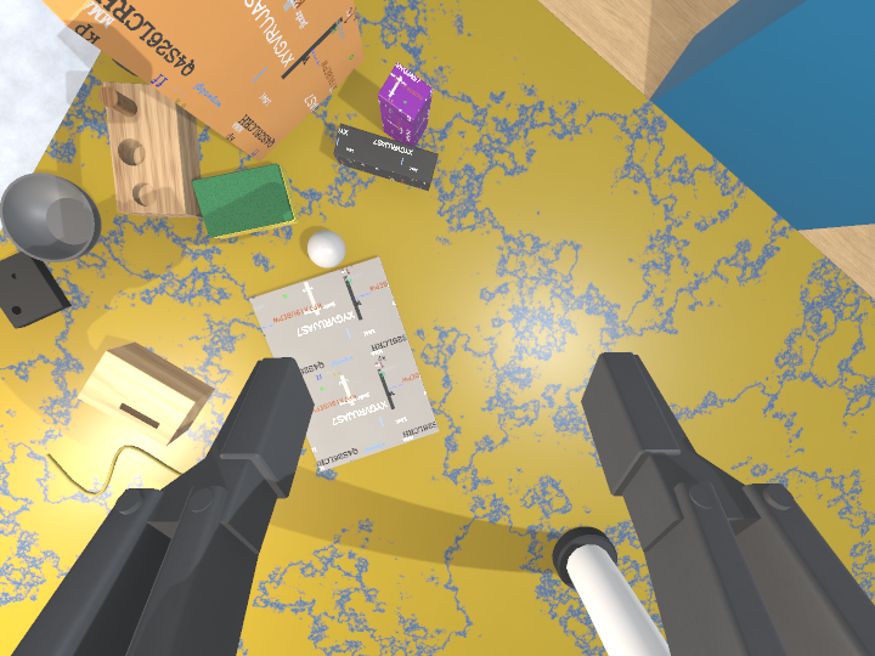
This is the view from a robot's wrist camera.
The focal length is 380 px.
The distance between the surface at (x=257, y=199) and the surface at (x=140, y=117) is 13 centimeters.
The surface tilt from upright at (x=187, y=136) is 0°.
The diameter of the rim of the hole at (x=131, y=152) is 3 centimeters.
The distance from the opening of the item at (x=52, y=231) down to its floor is 3 centimeters.
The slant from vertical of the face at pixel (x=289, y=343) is 90°.
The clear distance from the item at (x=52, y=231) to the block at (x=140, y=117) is 3 centimeters.
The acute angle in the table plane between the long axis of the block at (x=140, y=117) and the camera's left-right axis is 89°.
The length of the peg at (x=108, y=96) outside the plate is 3 centimeters.
